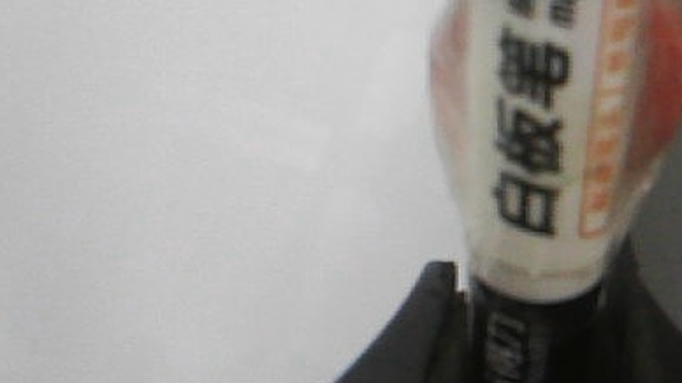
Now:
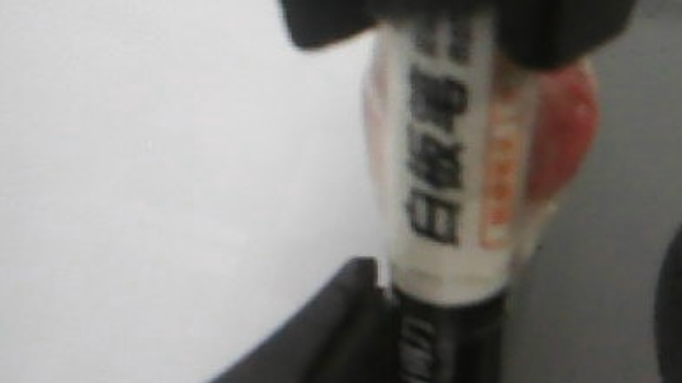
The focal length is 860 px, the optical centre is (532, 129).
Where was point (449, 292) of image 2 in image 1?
moved
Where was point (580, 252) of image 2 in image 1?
hidden
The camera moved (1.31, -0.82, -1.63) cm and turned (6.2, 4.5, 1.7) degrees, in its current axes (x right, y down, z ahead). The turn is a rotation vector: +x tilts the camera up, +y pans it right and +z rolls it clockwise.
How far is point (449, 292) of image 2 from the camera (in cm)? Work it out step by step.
Match in image 1: it moved, so can't triangulate
Depth by eye: about 9.1 cm
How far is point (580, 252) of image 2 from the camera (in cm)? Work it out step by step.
Match in image 1: hidden, so can't triangulate
Depth by eye: about 109.5 cm
